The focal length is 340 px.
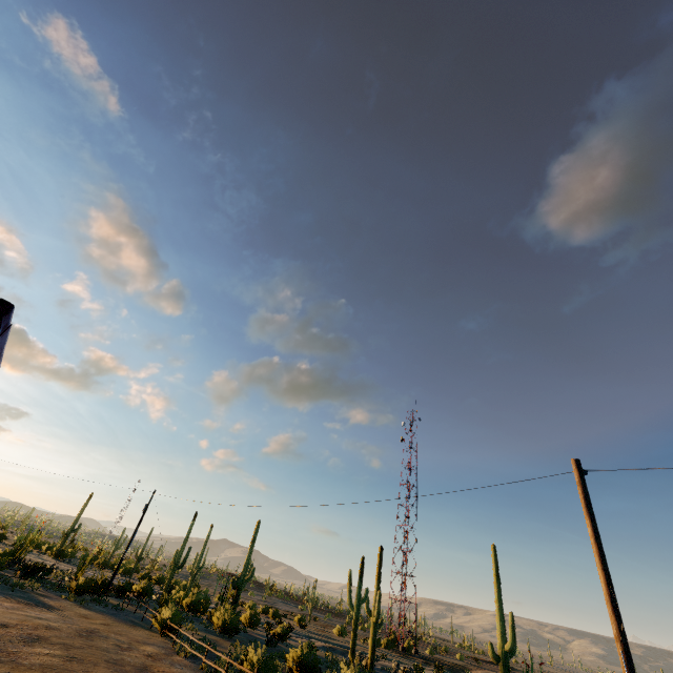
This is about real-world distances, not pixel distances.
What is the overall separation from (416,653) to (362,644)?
1706 centimetres

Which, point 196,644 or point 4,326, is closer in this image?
point 4,326

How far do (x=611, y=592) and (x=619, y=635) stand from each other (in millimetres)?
702

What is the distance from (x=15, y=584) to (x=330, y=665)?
80.0ft

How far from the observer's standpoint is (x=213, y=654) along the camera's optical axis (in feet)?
67.9

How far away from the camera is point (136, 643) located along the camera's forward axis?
18.0m

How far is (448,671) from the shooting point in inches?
2324

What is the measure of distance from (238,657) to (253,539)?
53.4 ft

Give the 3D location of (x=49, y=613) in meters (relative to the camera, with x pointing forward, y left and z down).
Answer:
(19.31, 16.45, 15.90)

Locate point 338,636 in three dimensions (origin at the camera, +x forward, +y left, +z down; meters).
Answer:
(64.69, -0.30, 57.71)

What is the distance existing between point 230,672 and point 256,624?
2186 cm

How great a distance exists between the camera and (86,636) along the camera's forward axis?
637 inches

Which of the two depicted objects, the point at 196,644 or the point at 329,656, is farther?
the point at 329,656

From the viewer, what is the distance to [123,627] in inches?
843

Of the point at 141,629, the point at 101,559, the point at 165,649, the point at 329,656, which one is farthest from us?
the point at 101,559

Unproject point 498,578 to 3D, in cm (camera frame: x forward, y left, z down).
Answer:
(2614, -1262, 1883)

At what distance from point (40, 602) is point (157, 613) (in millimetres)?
7259

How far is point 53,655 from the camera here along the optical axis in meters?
12.0

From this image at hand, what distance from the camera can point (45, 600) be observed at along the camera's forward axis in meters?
22.7

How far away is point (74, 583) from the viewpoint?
27031mm

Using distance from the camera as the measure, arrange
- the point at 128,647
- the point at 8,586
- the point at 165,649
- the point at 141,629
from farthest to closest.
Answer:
the point at 8,586 > the point at 141,629 > the point at 165,649 > the point at 128,647

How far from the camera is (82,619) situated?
20.1 metres

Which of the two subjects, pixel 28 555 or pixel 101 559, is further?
pixel 101 559
